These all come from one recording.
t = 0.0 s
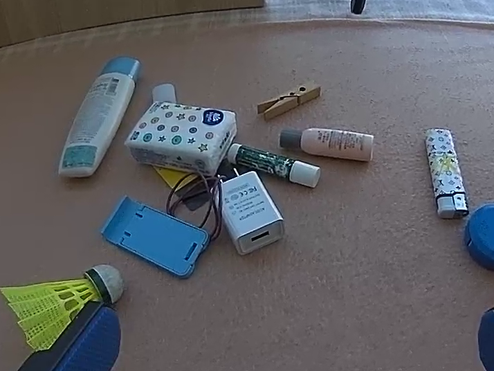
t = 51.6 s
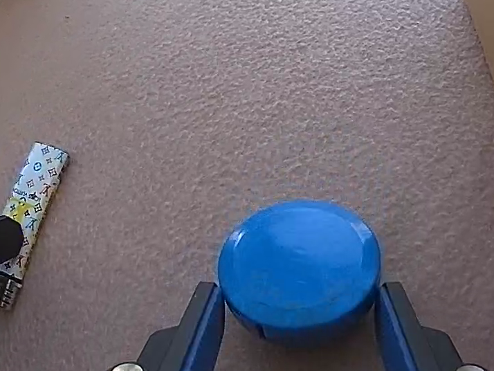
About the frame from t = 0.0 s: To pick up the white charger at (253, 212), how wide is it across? It measures about 3.5 cm.
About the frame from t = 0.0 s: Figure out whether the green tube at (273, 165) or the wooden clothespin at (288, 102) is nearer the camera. It looks like the green tube is nearer.
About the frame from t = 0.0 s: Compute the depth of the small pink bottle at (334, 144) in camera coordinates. About 31.9 cm.
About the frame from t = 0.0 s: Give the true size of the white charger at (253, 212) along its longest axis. 5.2 cm, roughly.
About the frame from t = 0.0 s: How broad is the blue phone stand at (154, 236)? Probably around 3.7 cm.
